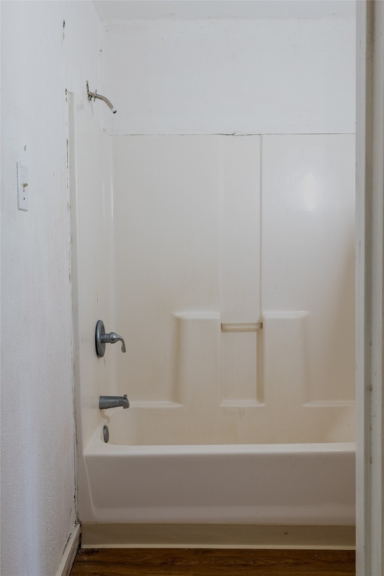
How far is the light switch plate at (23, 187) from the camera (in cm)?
120.5
